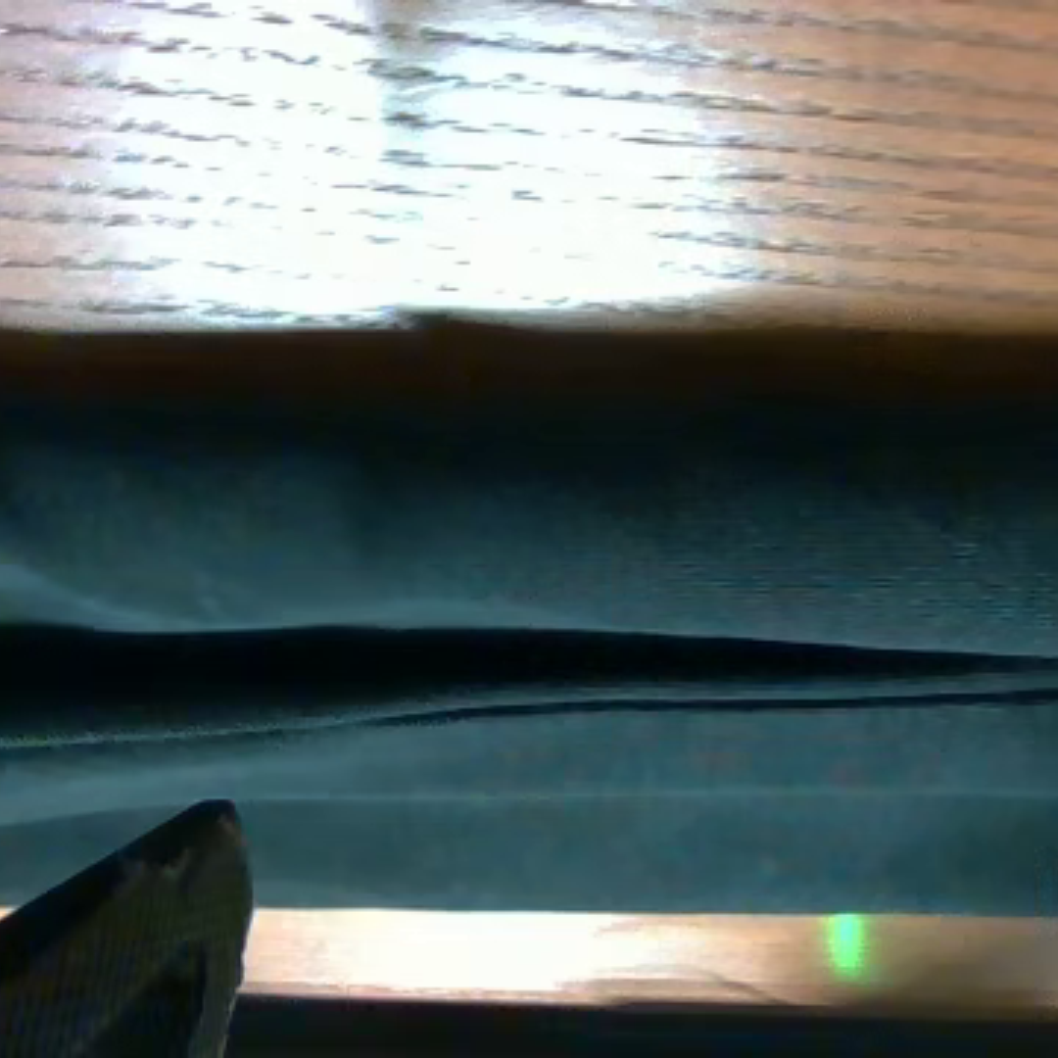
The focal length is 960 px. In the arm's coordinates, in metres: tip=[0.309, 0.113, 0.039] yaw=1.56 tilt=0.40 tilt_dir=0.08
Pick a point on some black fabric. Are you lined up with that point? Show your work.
Black fabric: pixel (659, 589)
Going straight down, the gripper lands at: (640, 611)
Error right in the picture: about 0.003 m
Error up in the picture: about 0.004 m
Picture right, in the arm's axes = (cos(yaw), sin(yaw)) = (cos(1.56), sin(1.56)) = (0.011, 1.000)
Picture up, in the arm's axes = (-sin(yaw), cos(yaw)) = (-1.000, 0.011)
Move = error right * picture right + error up * picture up = 0.003 * (0.011, 1.000) + 0.004 * (-1.000, 0.011) = (-0.004, 0.003) m
Target = tip + move = (0.309, 0.113) + (-0.004, 0.003) = (0.305, 0.116) m
Distance to move = sqrt((-0.004)^2 + 0.003^2) = 0.005 m
Lined up (within 0.02 m)? 0.005 < 0.02, so yes
